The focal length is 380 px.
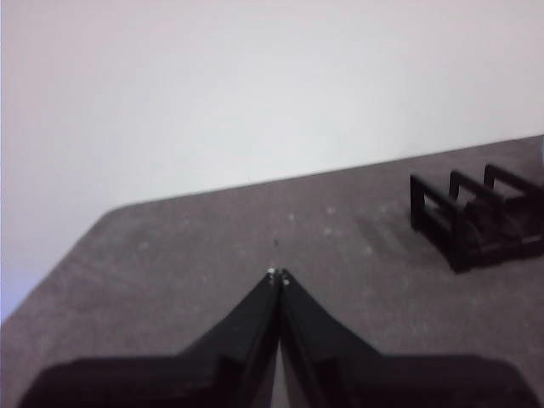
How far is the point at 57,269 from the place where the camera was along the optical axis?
0.59m

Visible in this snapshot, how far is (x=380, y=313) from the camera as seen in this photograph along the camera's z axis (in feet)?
1.28

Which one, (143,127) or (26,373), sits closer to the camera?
(26,373)

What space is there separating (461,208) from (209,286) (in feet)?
0.99

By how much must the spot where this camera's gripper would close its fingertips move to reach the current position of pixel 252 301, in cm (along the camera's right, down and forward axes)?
(-0.7, 0.0, -2.7)

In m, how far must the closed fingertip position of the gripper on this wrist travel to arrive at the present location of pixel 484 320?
0.31

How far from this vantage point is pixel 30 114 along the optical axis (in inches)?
28.35

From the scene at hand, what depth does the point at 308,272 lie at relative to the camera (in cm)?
47.5

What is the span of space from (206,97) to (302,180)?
0.24 metres

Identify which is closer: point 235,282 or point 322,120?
point 235,282

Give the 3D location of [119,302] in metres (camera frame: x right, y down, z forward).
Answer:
(-0.197, 0.121, 0.480)

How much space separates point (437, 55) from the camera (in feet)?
2.42

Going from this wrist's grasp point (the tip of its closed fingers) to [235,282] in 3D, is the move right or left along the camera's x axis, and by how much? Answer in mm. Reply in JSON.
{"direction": "left", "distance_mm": 54}

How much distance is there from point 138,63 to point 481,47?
25.27 inches

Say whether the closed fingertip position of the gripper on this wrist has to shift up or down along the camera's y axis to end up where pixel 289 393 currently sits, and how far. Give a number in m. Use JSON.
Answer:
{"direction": "down", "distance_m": 0.023}

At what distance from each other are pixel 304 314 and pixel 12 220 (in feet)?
2.90

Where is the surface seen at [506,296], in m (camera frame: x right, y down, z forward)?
(0.225, 0.090, 0.383)

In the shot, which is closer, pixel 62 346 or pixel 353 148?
pixel 62 346

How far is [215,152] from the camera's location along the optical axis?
78.0 cm

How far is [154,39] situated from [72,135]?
0.24m

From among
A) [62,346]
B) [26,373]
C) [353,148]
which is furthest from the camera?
[353,148]

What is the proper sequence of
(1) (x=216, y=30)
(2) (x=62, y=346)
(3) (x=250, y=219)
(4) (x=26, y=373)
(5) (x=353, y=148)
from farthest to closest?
(5) (x=353, y=148) → (1) (x=216, y=30) → (3) (x=250, y=219) → (2) (x=62, y=346) → (4) (x=26, y=373)

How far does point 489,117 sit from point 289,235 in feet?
1.72

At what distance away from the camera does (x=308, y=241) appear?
21.46 inches

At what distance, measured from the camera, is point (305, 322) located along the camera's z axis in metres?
0.09

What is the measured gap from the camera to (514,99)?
30.82 inches

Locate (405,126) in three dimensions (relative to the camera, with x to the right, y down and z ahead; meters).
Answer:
(0.260, -0.160, 0.790)
